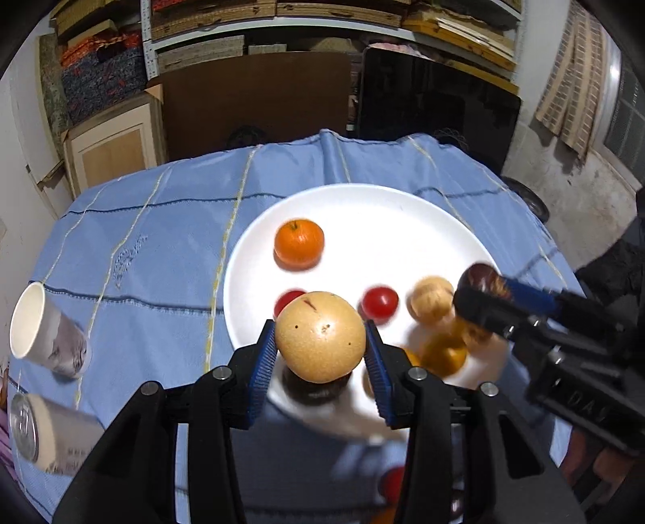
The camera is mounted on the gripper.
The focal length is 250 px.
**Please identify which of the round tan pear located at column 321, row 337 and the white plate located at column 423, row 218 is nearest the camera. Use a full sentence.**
Out of the round tan pear located at column 321, row 337 and the white plate located at column 423, row 218, closest to the camera is the round tan pear.

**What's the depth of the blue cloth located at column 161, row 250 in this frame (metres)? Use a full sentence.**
In this image, the depth of the blue cloth located at column 161, row 250 is roughly 0.245 m.

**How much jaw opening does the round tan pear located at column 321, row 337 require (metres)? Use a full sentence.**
The width of the round tan pear located at column 321, row 337 is 0.039 m.

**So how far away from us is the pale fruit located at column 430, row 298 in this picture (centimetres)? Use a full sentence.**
The pale fruit located at column 430, row 298 appears at a camera distance of 18.4 cm.

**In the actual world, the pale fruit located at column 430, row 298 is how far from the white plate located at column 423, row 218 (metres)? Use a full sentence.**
Between the pale fruit located at column 430, row 298 and the white plate located at column 423, row 218, the distance is 0.118 m.

